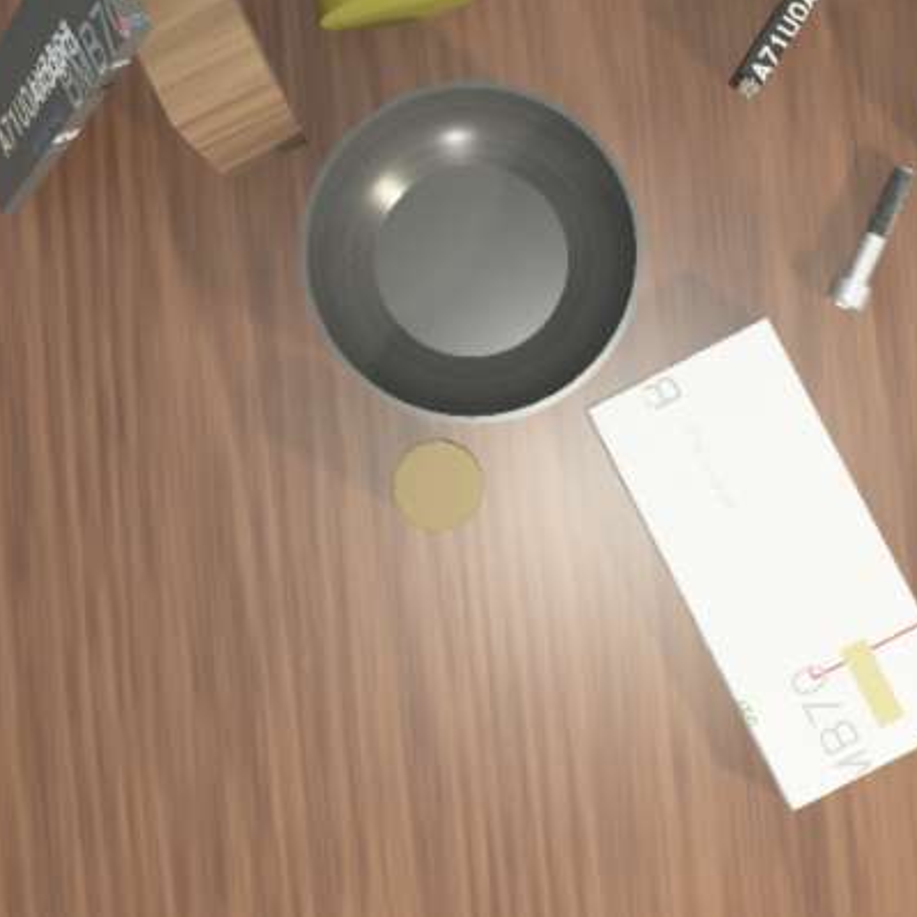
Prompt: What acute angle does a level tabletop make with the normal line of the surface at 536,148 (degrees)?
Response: 48

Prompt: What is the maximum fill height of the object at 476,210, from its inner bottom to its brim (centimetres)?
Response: 4

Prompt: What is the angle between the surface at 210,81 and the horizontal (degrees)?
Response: 0

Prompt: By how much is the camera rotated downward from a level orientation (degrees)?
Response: 89

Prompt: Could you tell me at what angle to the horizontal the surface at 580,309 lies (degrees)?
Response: 37

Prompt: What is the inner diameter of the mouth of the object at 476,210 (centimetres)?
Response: 12

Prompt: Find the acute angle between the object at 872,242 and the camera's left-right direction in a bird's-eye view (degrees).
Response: 65

